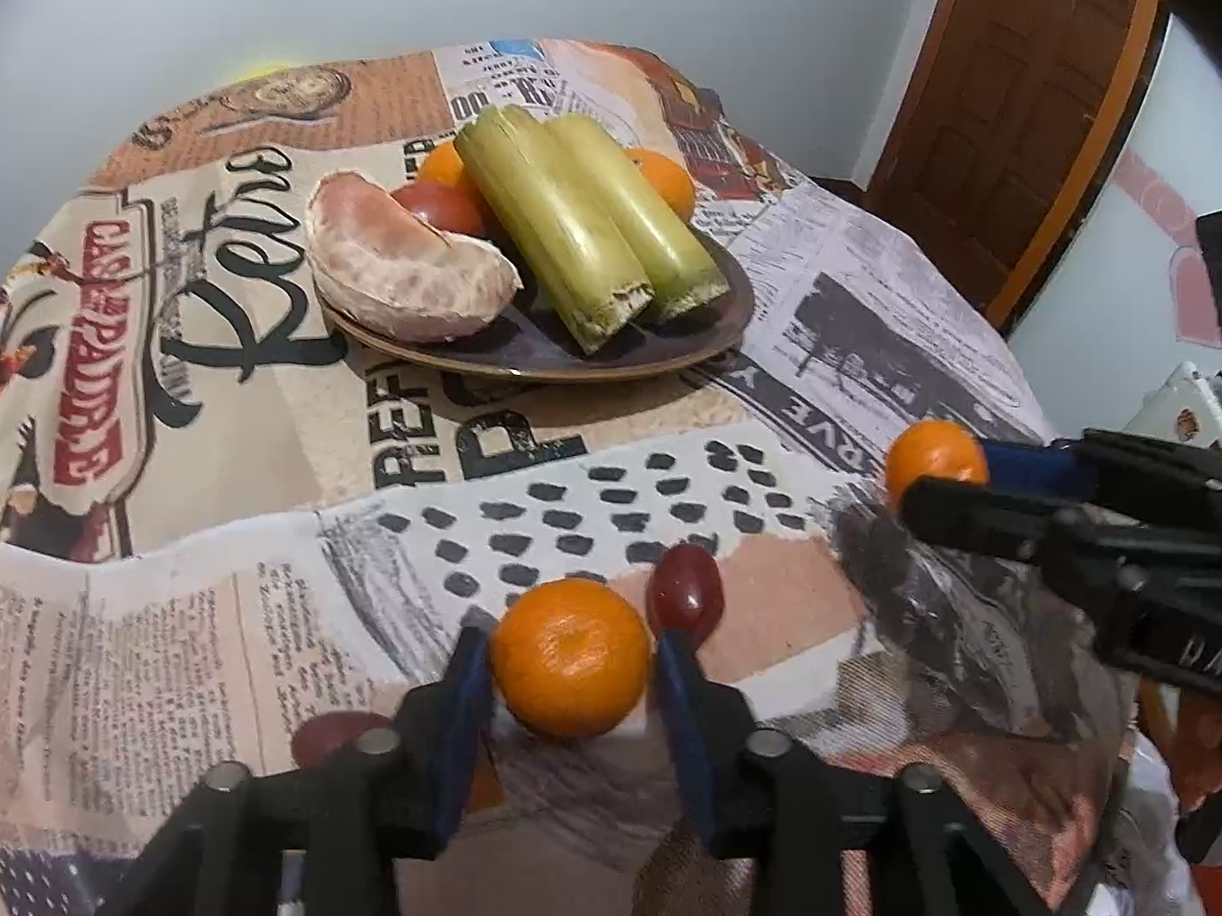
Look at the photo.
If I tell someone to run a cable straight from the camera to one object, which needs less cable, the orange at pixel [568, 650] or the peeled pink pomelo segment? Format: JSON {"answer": "the orange"}
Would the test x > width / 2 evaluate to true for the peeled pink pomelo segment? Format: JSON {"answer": "no"}
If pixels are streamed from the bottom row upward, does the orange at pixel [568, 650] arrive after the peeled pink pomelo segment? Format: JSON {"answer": "no"}
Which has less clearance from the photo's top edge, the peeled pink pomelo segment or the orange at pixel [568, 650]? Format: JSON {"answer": "the peeled pink pomelo segment"}
